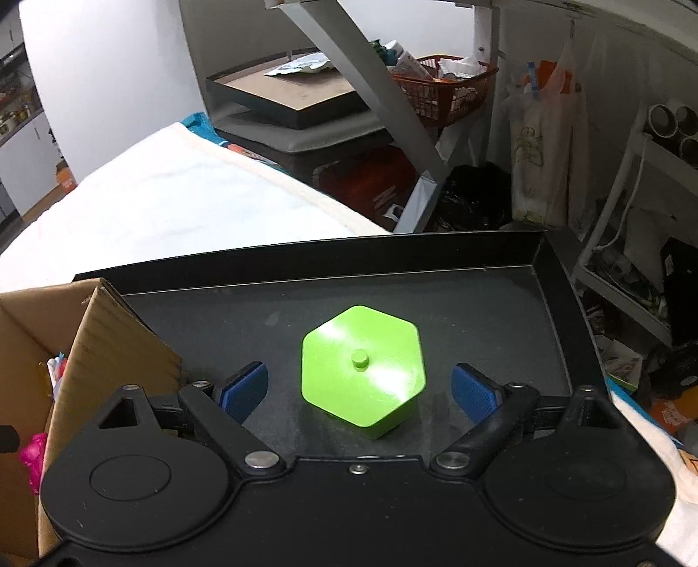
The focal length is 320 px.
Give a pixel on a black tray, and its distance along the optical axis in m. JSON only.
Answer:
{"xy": [541, 257], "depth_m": 0.189}

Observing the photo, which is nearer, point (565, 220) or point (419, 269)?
point (419, 269)

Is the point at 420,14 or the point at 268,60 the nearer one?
the point at 420,14

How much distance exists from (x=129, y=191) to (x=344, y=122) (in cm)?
34.5

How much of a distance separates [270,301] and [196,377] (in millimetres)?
70

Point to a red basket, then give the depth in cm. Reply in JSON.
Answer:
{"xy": [441, 92], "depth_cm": 36.8}

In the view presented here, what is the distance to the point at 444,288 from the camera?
20.2 centimetres

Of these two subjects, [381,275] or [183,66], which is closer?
[381,275]

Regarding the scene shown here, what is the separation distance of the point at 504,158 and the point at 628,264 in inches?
13.32

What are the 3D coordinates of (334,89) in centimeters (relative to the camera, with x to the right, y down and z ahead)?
(-4.7, -38.2, 54.2)

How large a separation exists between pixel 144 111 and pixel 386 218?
1259 mm

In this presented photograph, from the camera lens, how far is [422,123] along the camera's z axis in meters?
0.427

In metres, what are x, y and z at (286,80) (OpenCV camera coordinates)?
(-0.150, -0.432, 0.565)

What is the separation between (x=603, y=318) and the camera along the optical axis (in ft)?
1.702

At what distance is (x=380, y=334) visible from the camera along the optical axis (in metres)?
0.136

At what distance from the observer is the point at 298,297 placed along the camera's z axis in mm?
209

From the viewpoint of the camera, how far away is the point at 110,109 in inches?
36.53

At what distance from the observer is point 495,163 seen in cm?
62.4

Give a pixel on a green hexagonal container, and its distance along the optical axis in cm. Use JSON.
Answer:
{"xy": [364, 364], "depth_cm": 12.7}

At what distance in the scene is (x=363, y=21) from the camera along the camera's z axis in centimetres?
60.1
